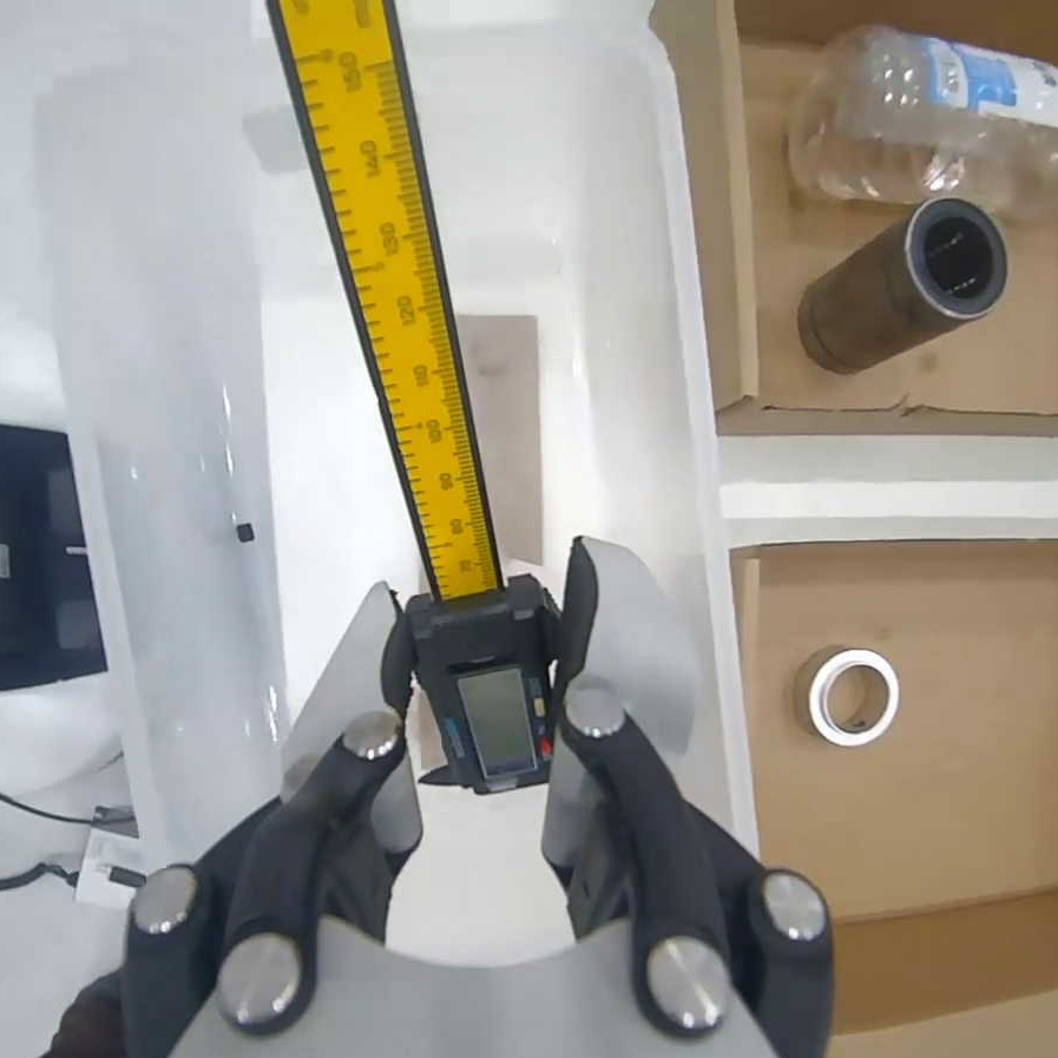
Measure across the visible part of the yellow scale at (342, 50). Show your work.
True span: about 1.6 cm
Edge pixels: (351, 303), (445, 278)
Apparent span = sqrt((445 - 351)^2 + (303 - 278)^2) = 97 px
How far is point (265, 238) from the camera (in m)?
0.247
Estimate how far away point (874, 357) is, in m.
0.254
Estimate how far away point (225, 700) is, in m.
0.232
